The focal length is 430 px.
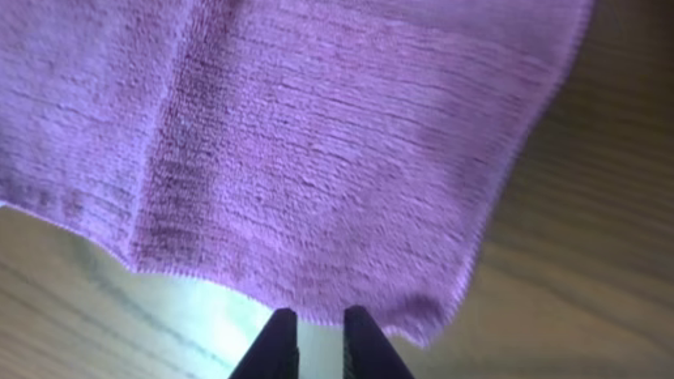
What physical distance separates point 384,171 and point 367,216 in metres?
0.020

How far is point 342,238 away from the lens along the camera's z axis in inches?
6.98

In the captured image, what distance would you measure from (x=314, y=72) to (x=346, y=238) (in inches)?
2.82

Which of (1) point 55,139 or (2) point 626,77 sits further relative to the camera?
(1) point 55,139

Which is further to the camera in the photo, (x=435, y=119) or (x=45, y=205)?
(x=45, y=205)

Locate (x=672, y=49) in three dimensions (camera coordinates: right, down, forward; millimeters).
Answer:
(123, -52, 161)

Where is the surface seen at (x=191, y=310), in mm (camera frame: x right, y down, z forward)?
(-70, 58, 202)

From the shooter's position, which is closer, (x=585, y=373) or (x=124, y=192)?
(x=585, y=373)

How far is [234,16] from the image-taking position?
18.1cm

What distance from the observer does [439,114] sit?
0.175m

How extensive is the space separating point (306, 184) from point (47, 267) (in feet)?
0.482

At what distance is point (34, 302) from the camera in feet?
0.708

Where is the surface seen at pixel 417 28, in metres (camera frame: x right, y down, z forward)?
(0.033, -0.066, 0.173)

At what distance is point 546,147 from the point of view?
0.170 m

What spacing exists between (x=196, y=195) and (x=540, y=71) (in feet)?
0.496

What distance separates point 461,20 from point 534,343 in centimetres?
13.5

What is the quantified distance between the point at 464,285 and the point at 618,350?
6.6cm

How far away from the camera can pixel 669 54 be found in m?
0.161

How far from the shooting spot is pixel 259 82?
183 millimetres

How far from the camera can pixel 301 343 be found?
0.638 feet

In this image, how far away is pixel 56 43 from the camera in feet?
0.646
